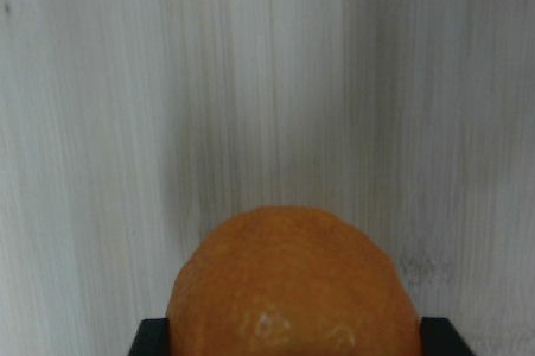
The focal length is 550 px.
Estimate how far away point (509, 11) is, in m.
0.165
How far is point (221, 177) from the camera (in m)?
0.182
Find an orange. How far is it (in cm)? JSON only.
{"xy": [294, 322], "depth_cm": 13.4}
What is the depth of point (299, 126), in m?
0.177
